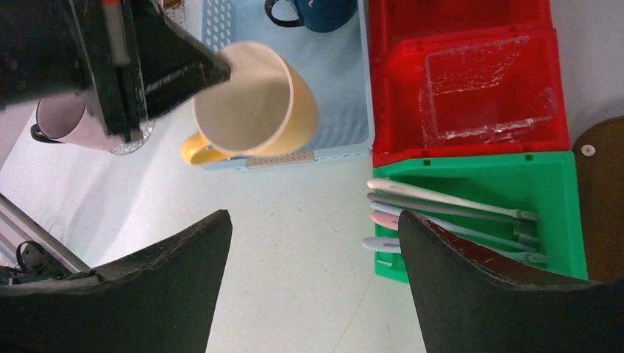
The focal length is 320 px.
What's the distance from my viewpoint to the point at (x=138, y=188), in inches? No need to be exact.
About 19in from the camera.
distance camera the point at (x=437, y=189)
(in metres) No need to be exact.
The point at (x=437, y=189) sits about 0.36m away.
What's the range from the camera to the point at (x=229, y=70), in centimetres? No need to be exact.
Around 24cm.
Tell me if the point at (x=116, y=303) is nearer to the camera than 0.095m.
Yes
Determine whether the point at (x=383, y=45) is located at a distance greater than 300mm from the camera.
Yes
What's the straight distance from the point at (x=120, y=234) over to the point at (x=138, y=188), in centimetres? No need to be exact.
That's roughly 8cm.
